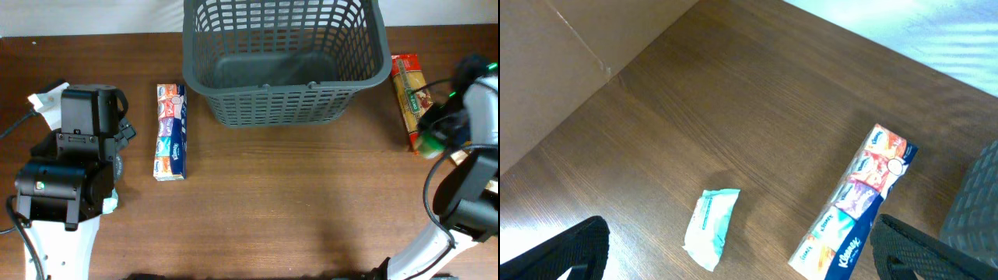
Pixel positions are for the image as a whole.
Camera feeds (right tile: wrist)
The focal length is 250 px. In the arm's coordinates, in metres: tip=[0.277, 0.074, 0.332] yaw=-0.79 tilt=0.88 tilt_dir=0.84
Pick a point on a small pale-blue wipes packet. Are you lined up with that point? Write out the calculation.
Small pale-blue wipes packet: at (712, 228)
Going straight down, the gripper lands at: (761, 249)
Offset right in the image ~ -0.075 m
Offset up in the image ~ 0.028 m
Image right, in the arm's axes = (cos(yaw), sin(yaw)) = (cos(-0.79), sin(-0.79)) = (0.704, -0.710)
Image up, in the arm's axes = (-sin(yaw), cos(yaw)) = (0.710, 0.704)
Move = offset right * image right + offset up * image up = -0.075 * (0.704, -0.710) + 0.028 * (0.710, 0.704) = (-0.033, 0.073) m
Target = tip + move = (0.277, 0.074) + (-0.033, 0.073) = (0.244, 0.147) m
Distance to move = sqrt((-0.033)**2 + 0.073**2) = 0.080 m
Lined up (within 0.02 m)? 0.080 >= 0.02, so no
